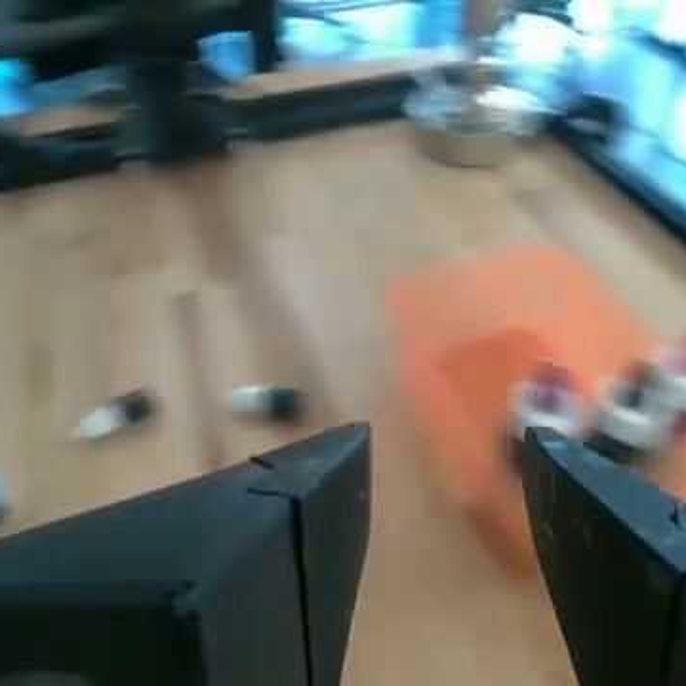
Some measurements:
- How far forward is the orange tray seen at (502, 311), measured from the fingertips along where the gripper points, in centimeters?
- The forward offset of the orange tray seen at (502, 311) from the gripper's fingertips along the tool axis is 34.6 centimeters.
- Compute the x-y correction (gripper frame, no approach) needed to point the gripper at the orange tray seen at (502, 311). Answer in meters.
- To center the orange tray seen at (502, 311) on the tool axis, the gripper moves 0.067 meters right and 0.082 meters down.
